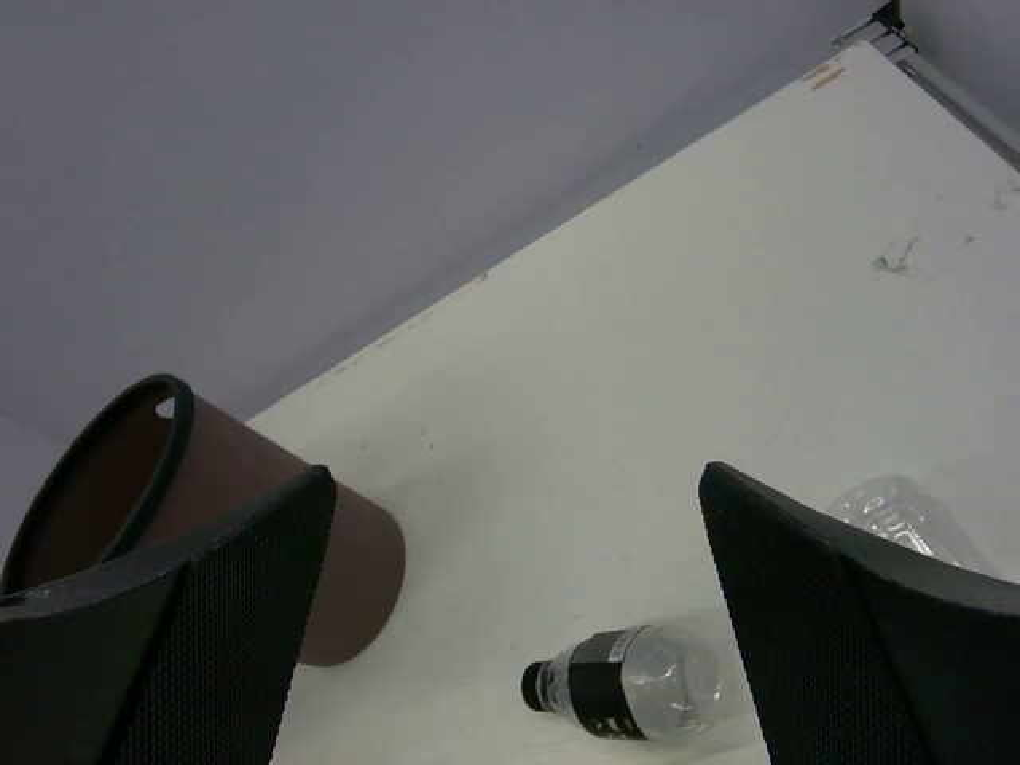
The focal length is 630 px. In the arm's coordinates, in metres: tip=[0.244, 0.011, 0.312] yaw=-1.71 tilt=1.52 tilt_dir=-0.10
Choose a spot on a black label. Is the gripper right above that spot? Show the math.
Black label: at (596, 662)
Going straight down, the gripper lands at: (826, 686)
Offset right in the image ≈ -0.111 m
Offset up in the image ≈ 0.016 m
Image right, in the arm's axes = (cos(yaw), sin(yaw)) = (cos(-1.71), sin(-1.71)) = (-0.139, -0.990)
Image up, in the arm's axes = (-sin(yaw), cos(yaw)) = (0.990, -0.139)
Move = offset right · image right + offset up · image up = -0.111 · (-0.139, -0.990) + 0.016 · (0.990, -0.139) = (0.031, 0.108) m
Target = tip + move = (0.244, 0.011) + (0.031, 0.108) = (0.275, 0.119) m
Length of the move = √(0.031² + 0.108²) = 0.112 m
Lined up (within 0.02 m)? 0.112 ≥ 0.02, so no
